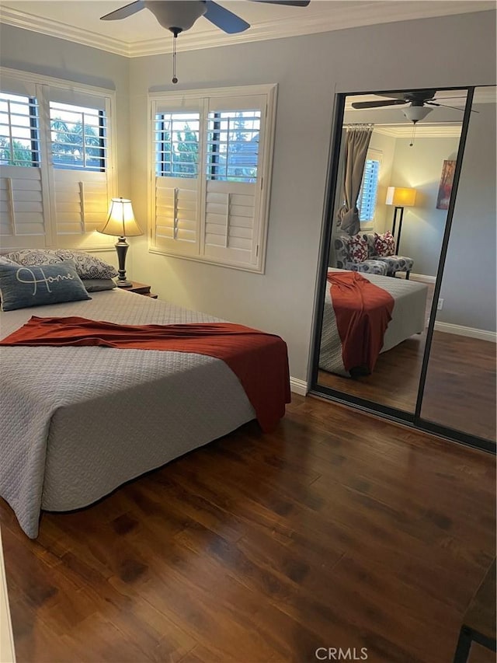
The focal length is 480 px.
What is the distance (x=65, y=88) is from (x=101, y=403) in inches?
118

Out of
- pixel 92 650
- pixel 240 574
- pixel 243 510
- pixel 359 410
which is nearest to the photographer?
pixel 92 650

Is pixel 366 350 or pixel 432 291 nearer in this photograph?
pixel 432 291

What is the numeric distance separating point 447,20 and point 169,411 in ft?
8.77

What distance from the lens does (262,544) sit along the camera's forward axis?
7.19ft

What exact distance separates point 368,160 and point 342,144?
217 millimetres

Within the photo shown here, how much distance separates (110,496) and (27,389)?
2.31 feet

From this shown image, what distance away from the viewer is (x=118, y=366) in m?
2.46

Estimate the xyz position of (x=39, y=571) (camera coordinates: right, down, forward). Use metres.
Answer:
(-0.85, 0.98, 1.96)

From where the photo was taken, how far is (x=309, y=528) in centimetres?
231

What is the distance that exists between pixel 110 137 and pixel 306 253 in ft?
7.27

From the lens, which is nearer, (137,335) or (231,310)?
(137,335)

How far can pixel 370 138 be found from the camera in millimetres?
3199

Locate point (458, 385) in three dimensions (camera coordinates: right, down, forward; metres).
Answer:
(1.42, 0.36, 3.26)

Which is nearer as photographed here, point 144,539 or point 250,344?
point 144,539

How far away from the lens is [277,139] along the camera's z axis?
3.54 m

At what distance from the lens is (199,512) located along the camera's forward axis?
237 centimetres

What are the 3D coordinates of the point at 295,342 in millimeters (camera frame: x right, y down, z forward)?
(369, 85, 3777)

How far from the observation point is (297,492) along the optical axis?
2.58 metres

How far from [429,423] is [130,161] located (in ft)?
11.6

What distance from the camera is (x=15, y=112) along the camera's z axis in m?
3.67

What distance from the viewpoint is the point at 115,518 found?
2.29 m

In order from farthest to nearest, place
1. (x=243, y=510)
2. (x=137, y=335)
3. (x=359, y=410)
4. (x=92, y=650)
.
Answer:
(x=359, y=410), (x=137, y=335), (x=243, y=510), (x=92, y=650)
